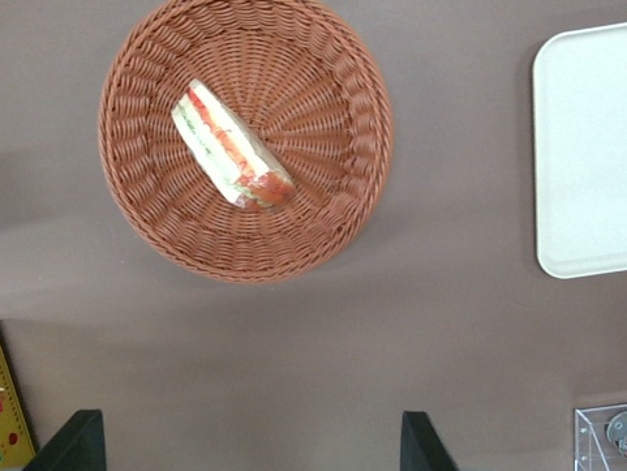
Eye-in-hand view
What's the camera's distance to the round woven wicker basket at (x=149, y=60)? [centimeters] Around 50.5 cm.
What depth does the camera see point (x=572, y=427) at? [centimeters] Around 64.5 cm.
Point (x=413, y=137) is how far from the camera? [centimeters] Around 55.9 cm.
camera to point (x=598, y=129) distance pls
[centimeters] Around 55.9 cm.
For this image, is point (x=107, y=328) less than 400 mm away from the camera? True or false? False.
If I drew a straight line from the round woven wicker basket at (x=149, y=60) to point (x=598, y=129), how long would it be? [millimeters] Around 478 mm.
